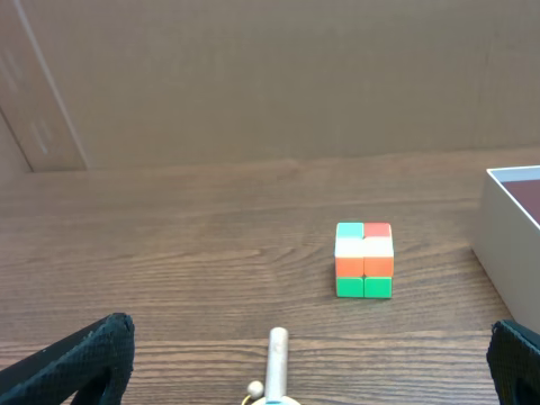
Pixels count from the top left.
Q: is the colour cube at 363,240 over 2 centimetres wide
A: Yes
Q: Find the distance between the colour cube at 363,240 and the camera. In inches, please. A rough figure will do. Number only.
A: 13
